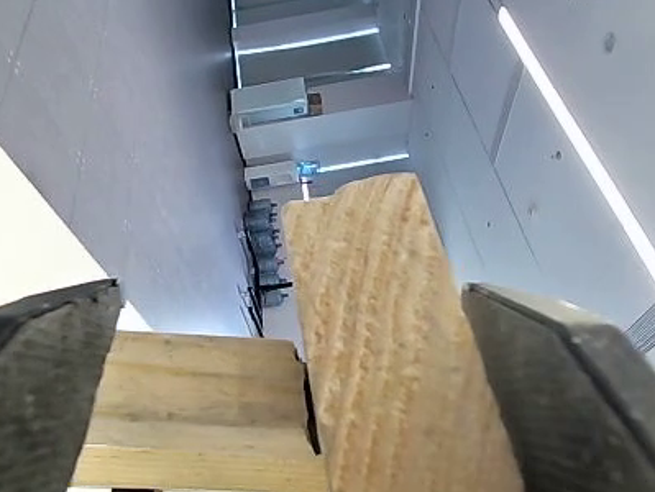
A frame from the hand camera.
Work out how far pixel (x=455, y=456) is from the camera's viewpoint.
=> 8.1 centimetres
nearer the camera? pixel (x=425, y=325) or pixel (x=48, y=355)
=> pixel (x=48, y=355)
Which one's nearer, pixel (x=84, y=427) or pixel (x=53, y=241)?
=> pixel (x=84, y=427)
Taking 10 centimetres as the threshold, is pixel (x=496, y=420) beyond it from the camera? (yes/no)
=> no
